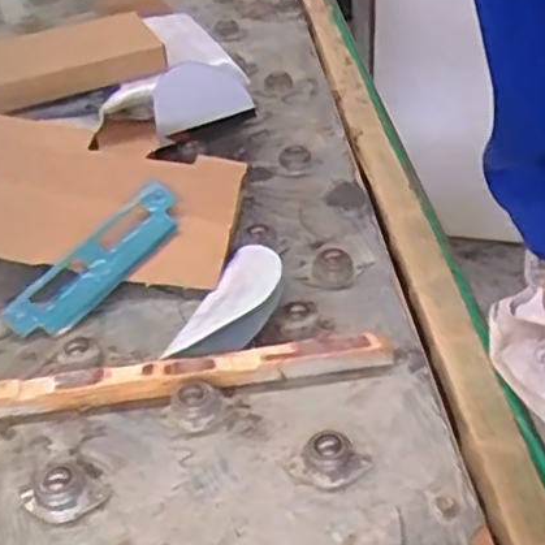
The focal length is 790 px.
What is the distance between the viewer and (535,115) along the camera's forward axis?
305mm

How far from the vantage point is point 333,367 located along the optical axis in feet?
1.568

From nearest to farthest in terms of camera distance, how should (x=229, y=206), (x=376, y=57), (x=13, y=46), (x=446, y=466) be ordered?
(x=446, y=466) < (x=229, y=206) < (x=13, y=46) < (x=376, y=57)

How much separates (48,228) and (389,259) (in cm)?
25.1

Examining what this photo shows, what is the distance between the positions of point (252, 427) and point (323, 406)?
0.043 meters

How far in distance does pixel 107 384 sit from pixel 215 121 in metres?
0.295

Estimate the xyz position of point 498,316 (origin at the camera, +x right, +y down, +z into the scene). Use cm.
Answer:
(11.2, 2.2, 39.0)

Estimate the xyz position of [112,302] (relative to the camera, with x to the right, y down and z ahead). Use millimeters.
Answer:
(-109, 20, 543)

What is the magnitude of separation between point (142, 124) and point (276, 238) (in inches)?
8.04

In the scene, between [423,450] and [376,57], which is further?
[376,57]

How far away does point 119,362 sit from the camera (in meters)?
0.496

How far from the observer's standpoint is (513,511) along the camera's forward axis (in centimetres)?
41.4

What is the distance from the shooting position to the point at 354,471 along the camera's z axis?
16.59 inches

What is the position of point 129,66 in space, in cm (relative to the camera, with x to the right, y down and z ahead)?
(-12.7, -18.3, 69.9)

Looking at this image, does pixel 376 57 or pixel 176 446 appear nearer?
pixel 176 446

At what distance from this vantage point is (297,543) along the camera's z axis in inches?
15.56

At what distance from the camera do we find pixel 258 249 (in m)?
0.556

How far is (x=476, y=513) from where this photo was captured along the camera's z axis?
15.73 inches

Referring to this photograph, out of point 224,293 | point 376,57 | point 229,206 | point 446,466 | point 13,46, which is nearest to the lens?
point 446,466

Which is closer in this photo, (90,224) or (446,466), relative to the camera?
(446,466)

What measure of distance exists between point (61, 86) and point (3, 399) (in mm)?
329

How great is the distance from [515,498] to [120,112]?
1.519 ft

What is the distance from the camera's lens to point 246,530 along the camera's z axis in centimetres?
40.4
